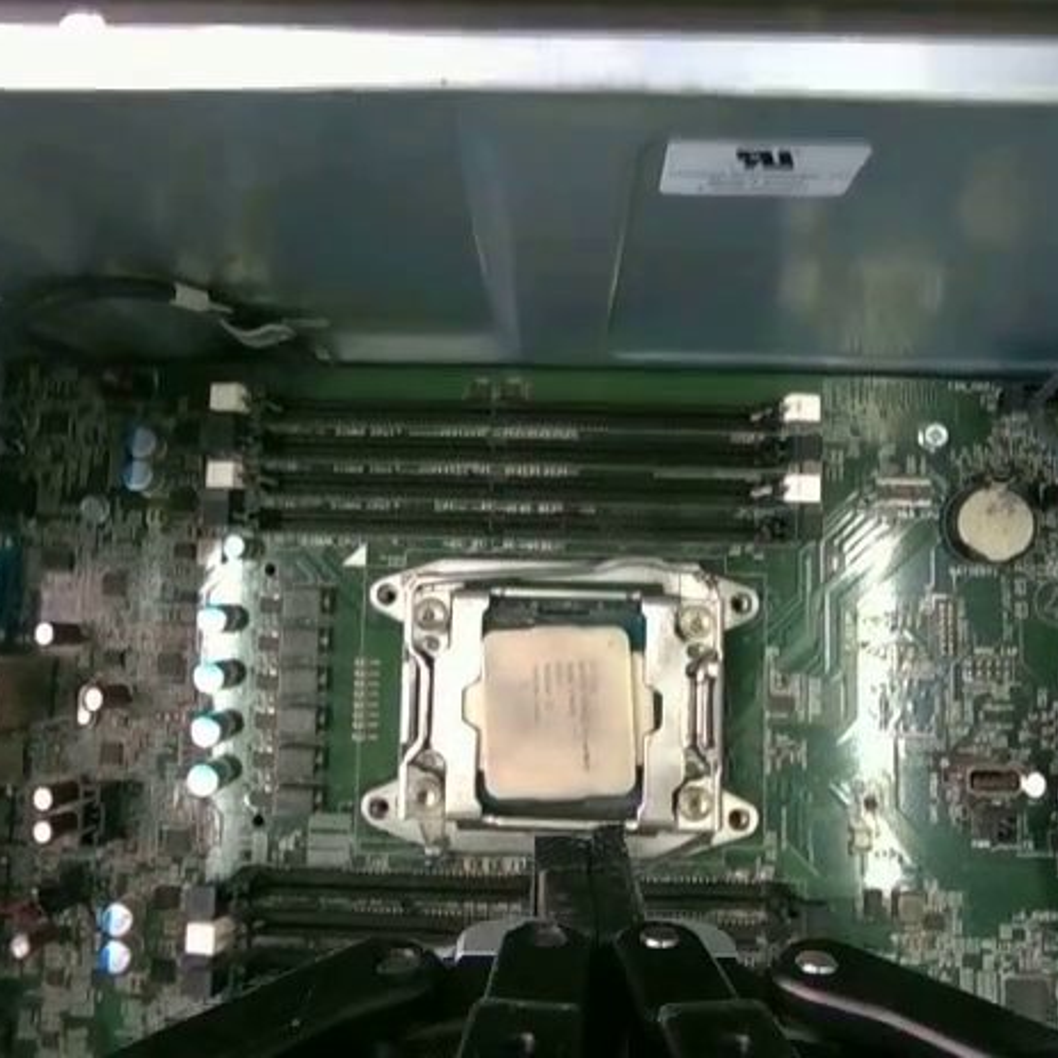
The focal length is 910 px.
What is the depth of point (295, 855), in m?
0.236
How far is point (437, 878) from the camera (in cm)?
23.3
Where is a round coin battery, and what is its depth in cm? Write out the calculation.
Position in the image: (992, 517)
Opposite edges: (958, 492), (1019, 553)
Span in the image = sqrt((1019 - 958)^2 + (553 - 492)^2) = 86 px
Real span ≈ 2.2 cm
Depth = focal length * real span / span in the image = 910 * 2.2 / 86 = 23.3 cm
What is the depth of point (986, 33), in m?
0.098
